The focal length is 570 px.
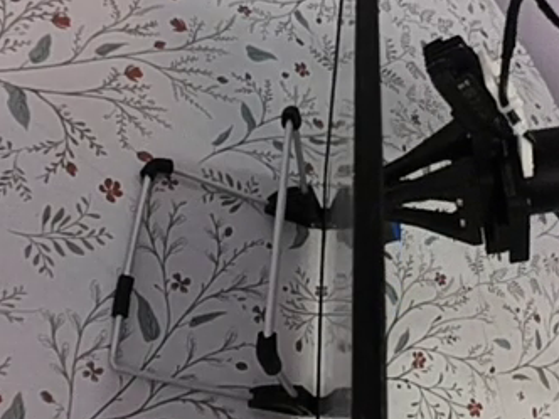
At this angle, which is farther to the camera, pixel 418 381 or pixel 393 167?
pixel 418 381

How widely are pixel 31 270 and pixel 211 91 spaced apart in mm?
213

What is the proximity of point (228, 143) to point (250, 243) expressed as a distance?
0.084 metres

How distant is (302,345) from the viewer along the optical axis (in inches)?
16.09

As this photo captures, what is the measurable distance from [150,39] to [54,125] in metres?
0.122

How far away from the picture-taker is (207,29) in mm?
496

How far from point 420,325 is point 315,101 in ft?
0.736

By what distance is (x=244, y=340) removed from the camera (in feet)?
1.271

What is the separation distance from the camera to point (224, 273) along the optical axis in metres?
0.403

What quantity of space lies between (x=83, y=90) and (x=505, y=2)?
78.2 centimetres

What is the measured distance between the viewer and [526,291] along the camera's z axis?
0.566 metres

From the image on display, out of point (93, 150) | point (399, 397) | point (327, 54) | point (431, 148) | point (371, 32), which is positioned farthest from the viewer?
point (327, 54)

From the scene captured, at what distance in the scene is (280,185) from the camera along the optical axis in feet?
1.490

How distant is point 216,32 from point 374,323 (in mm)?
445

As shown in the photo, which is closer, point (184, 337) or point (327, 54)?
point (184, 337)

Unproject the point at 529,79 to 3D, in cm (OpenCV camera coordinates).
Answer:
(37.5, -19.8, 79.5)

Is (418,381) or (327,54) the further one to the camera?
(327,54)

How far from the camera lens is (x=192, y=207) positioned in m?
0.413

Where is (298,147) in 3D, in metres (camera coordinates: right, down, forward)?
(0.016, -0.051, 0.471)

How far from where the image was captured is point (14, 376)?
30.2 cm

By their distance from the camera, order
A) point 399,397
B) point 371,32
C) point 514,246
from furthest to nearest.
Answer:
1. point 399,397
2. point 514,246
3. point 371,32

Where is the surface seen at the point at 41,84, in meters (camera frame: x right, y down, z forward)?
(-0.175, -0.088, 0.388)

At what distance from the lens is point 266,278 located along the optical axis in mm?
419
